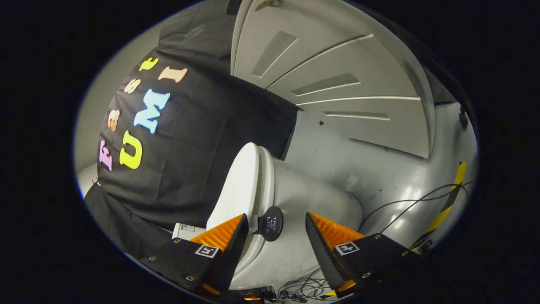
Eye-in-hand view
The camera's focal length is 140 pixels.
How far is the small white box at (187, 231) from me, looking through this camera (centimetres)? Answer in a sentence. Relative to the camera, the small white box at (187, 231) sits at a depth of 40.0 centimetres.
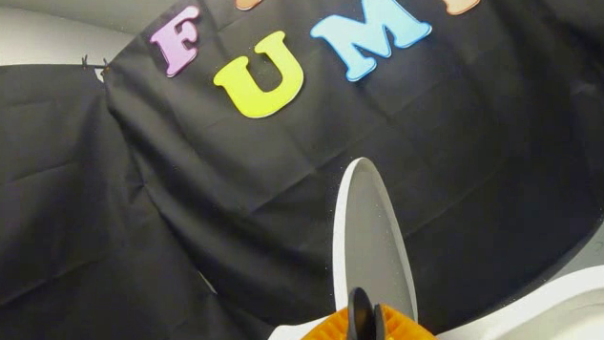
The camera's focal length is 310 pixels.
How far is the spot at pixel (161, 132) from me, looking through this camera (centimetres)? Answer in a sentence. Relative to the camera, the spot at pixel (161, 132) sits at a depth of 109.1 centimetres.
